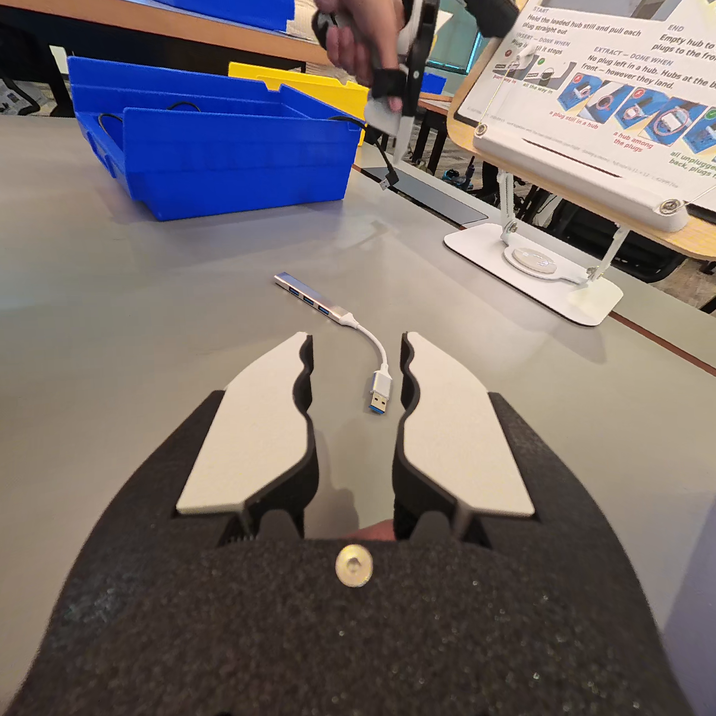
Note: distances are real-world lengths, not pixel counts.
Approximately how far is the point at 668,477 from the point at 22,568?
0.384 m

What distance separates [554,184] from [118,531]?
1.296ft

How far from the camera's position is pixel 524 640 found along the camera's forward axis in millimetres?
42

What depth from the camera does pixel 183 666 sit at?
0.129ft

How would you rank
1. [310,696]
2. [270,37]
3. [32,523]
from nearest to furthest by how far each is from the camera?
[310,696] → [32,523] → [270,37]

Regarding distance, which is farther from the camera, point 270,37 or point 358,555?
point 270,37

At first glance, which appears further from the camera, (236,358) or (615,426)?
(615,426)

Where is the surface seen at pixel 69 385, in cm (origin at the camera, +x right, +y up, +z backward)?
(-17.8, -1.7, -18.6)

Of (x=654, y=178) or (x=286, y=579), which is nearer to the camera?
(x=286, y=579)

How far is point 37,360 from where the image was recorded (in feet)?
0.633

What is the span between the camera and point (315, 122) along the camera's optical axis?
35.7 centimetres

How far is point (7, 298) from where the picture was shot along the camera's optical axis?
0.729ft

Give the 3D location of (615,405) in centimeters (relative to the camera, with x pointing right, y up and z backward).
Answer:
(22.7, -4.2, -26.5)

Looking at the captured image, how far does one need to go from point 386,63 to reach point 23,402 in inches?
17.04

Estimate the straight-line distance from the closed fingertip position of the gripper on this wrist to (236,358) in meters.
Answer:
0.122

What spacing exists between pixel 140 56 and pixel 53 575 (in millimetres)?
801

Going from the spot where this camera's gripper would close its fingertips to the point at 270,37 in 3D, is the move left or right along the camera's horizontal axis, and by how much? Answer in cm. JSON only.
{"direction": "left", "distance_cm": 17.6}

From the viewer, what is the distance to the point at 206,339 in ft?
0.759

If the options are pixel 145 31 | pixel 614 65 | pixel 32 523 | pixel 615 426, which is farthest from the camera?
pixel 145 31

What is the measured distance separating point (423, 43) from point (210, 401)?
0.408 metres

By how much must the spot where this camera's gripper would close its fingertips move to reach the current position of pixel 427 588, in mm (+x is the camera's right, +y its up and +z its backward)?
(11, -46, 97)

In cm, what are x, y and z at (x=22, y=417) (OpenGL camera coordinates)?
(-18.8, -3.4, -16.8)

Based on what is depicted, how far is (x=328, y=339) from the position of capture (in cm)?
25.6

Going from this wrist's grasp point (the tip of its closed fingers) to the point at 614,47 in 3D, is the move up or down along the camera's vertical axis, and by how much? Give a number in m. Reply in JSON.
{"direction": "up", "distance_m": 0.271}

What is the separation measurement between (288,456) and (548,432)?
23.0 centimetres

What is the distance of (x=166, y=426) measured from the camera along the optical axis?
180 mm

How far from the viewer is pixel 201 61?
59.2cm
